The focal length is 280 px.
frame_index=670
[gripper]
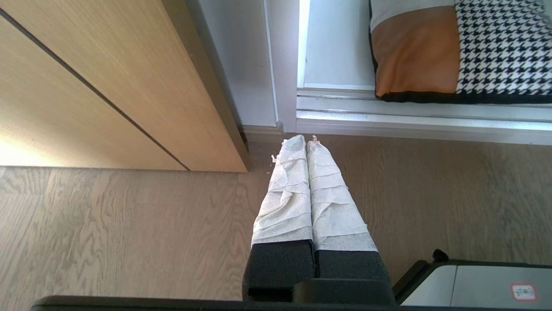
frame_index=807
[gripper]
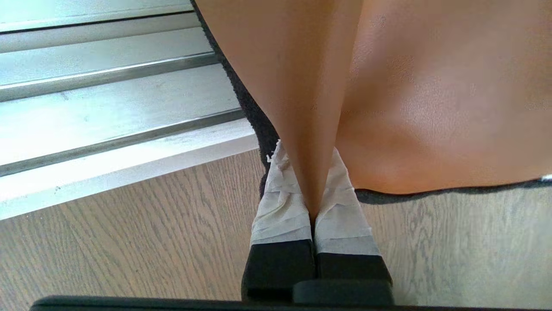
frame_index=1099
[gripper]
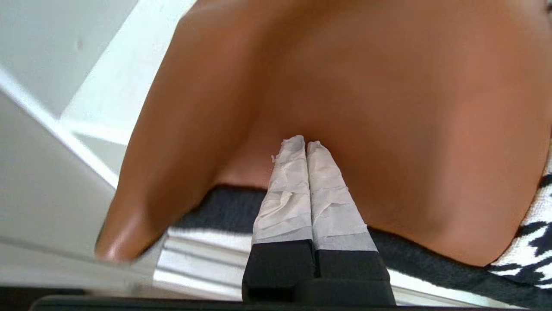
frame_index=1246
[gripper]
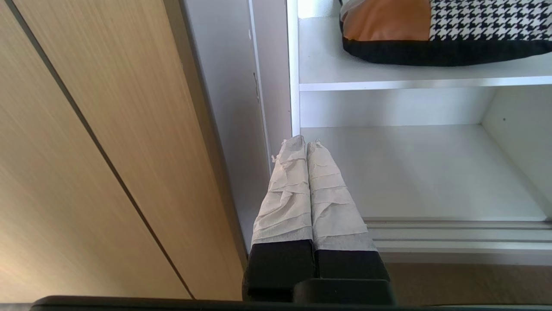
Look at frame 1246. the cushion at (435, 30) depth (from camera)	53.4 cm
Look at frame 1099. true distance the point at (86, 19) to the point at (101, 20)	1.4 cm
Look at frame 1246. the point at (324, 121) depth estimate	115.6 cm
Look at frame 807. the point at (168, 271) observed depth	29.3 cm
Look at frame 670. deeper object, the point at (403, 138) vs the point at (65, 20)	the point at (403, 138)
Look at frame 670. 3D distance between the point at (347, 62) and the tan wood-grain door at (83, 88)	64.4 cm
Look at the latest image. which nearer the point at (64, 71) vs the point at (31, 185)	the point at (64, 71)
